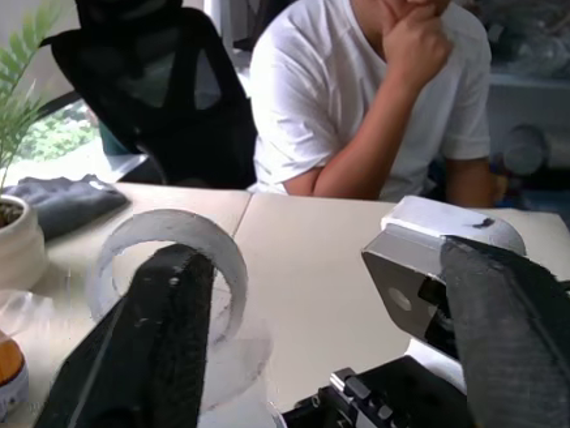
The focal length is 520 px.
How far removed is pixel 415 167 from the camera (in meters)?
0.96

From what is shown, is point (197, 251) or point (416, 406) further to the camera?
point (416, 406)

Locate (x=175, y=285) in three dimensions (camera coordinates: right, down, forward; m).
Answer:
(-0.017, 0.011, 0.080)

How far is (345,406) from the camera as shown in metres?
0.18

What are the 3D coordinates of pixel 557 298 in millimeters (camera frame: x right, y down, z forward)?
(40, 12, 75)

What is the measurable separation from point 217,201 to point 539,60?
108.9cm

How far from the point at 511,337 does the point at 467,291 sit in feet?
0.07

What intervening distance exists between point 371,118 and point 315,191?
0.14m

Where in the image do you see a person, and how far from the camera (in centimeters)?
(377, 85), 84.7 centimeters

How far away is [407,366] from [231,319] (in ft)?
0.32

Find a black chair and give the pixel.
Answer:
[142, 72]

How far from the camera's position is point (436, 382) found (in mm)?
177

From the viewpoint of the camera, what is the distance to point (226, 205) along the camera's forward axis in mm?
671

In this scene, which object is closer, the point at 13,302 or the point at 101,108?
the point at 13,302

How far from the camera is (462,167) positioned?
99.9 cm

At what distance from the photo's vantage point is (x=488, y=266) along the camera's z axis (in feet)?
0.29

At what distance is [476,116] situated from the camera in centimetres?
96.1

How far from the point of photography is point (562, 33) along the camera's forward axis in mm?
1413

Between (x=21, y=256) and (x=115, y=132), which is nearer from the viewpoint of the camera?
(x=21, y=256)
